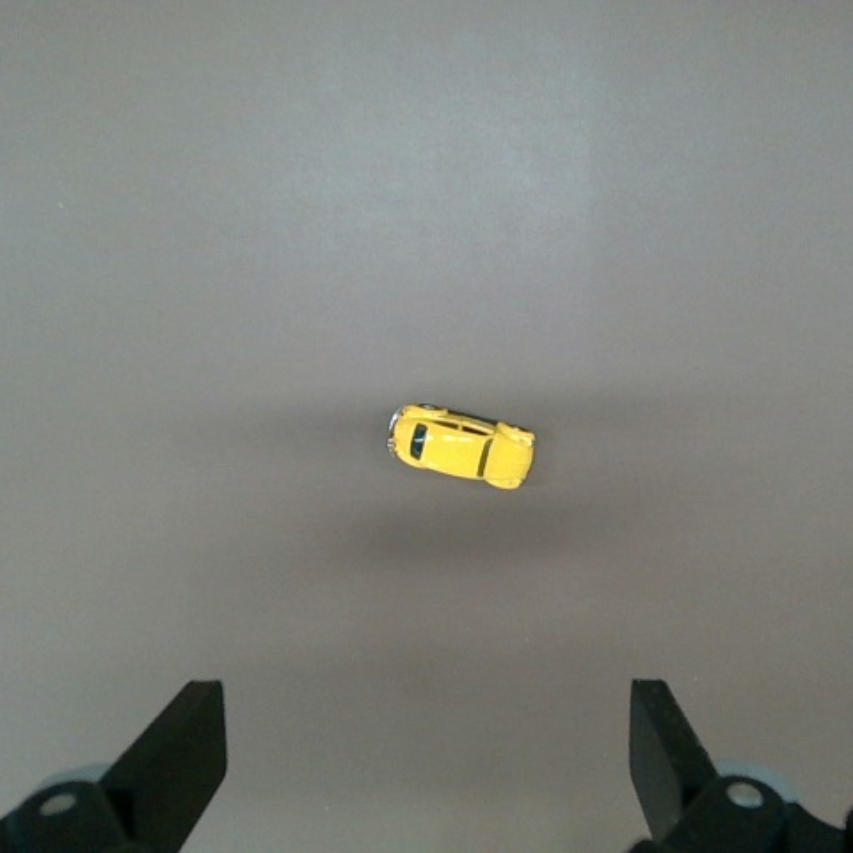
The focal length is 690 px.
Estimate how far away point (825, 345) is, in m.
0.517
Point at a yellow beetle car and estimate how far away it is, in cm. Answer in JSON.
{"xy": [450, 443], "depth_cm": 49.8}
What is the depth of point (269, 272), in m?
0.502
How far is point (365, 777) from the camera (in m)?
0.598
